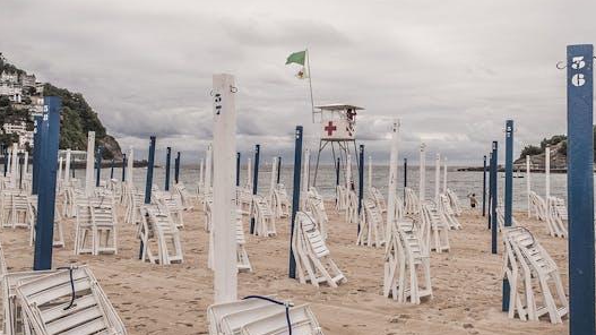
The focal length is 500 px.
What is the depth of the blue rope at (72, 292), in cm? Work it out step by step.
Edge pixels: (63, 266), (70, 308)
Actual size ≈ 25.5 cm
Size in the image = √((70 − 63)² + (308 − 266)²) = 43 px
Distance from the camera = focal length × actual size / size in the image = 500 × 25.5 / 43 = 296.5 cm
